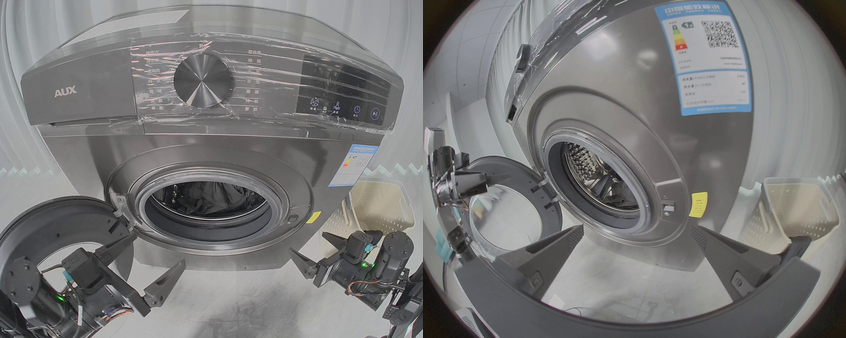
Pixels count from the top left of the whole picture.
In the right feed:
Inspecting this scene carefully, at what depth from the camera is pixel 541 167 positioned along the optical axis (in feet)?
1.049

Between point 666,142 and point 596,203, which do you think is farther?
point 596,203

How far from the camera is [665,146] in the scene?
12.4 centimetres

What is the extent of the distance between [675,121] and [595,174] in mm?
567

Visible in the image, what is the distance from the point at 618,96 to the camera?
0.357 feet

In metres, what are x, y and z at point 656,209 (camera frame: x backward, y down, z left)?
(-0.197, 0.073, -0.039)

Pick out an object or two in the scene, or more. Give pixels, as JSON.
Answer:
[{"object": "basket", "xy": [797, 212]}, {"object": "open door", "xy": [506, 207]}]

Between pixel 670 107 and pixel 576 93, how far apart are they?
0.404 ft

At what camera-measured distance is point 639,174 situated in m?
0.168

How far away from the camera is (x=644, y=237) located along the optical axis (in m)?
0.287

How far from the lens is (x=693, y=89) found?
0.079m

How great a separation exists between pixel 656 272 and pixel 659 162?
558 mm

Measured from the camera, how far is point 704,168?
116 mm

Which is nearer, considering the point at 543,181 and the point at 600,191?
the point at 543,181

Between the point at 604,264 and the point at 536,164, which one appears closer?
the point at 536,164

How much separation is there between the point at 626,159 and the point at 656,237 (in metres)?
0.220

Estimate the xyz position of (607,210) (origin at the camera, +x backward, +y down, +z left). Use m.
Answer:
(-0.404, 0.155, 0.103)

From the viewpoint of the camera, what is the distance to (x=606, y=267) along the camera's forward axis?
0.471 metres
